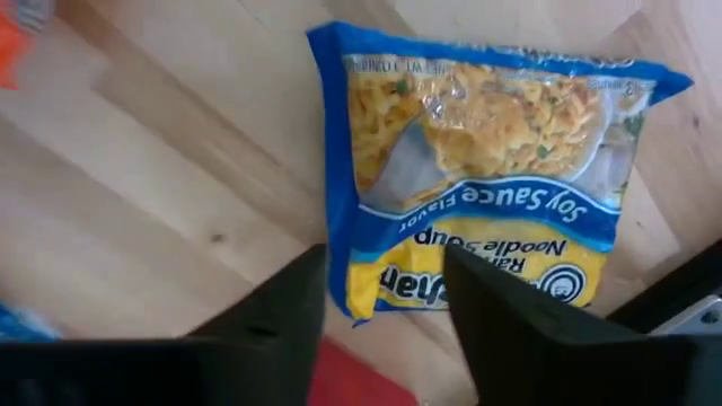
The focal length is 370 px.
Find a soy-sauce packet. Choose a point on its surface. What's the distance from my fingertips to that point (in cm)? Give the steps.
Where the fingertips would meet: pixel (396, 266), depth ≈ 10.9 cm
Soy-sauce packet: pixel (485, 169), depth ≈ 13.0 cm
Ahead = object depth - fingertip depth = 13.0 - 10.9 = 2.1 cm
Right of the fingertips ≈ 3.4 cm
Down from the fingertips ≈ -3.0 cm
Straight-line distance = √(ahead² + right² + down²) = √(2.1² + 3.4² + (-3.0)²) = 5.0 cm
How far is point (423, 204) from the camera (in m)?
0.132
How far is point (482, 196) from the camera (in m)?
0.134
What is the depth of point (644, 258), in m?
0.206
